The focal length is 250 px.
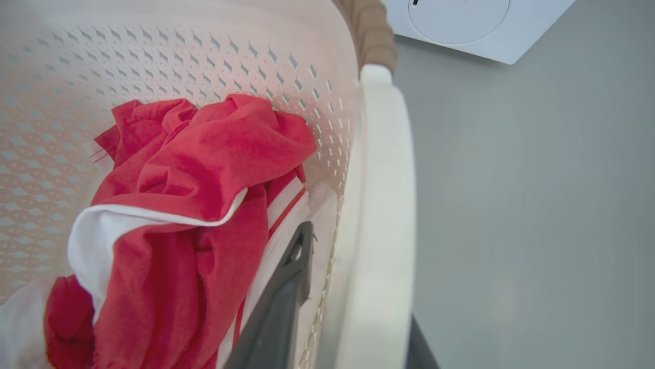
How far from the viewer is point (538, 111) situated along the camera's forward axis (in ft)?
0.866

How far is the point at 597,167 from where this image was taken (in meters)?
0.267

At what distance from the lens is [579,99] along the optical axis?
0.266 meters

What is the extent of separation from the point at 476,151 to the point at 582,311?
8.69 inches

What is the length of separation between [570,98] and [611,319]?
0.251m

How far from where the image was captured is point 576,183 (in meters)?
0.269

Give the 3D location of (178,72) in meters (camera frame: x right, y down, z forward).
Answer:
(-0.106, -0.095, 0.177)

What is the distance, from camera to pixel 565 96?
0.265 m

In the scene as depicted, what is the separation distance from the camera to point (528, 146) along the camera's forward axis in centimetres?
26.4

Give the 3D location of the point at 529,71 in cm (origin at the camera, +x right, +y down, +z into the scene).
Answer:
(22.1, -14.8, 27.1)

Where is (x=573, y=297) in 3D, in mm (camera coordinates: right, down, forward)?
(275, 103, 274)

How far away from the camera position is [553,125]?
0.865ft

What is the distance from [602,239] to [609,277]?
0.146ft

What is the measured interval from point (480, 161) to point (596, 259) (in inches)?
7.44

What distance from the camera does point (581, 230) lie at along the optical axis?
0.278 metres

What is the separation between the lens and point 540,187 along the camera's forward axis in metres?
0.270
